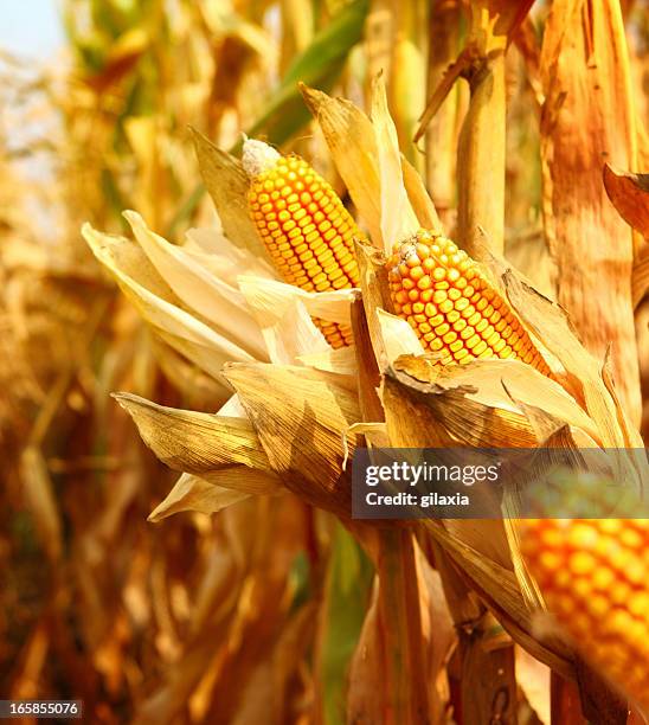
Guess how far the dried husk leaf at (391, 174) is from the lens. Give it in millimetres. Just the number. 788
